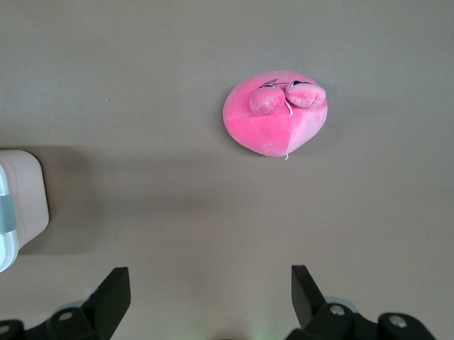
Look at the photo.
how far ahead of the gripper tips is the toy at (274, 110) along its axis
Answer:
25.1 cm.
Side of the toy at (274, 110) with respect to the end effector: left or right?
Answer:
Right.
Teleop check: in the wrist view, should I jog up or down to line up with the toy at (274, 110), and how far?
Answer:
Up 12.0 cm.
